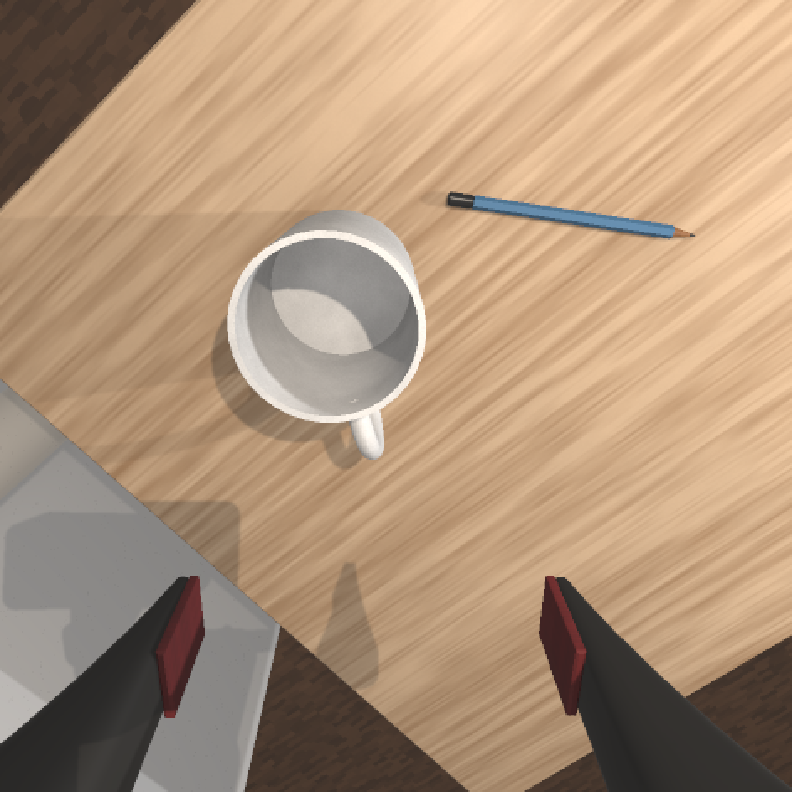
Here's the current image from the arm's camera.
Query: Does the direction the gripper faces take it within 5 cm of the mug? Answer yes or no.
Result: Yes.
Query: How much reach is still needed along the approach axis to get level with the mug? Use a full sentence.
Result: Only counting the approach direction, the mug is forward of the fingertip plane by 23.0 cm.
Query: Fingertips to the pencil: how far? Use a full sentence.
Result: Distance from the claw tips to the pencil is estimated at 25.4 cm.
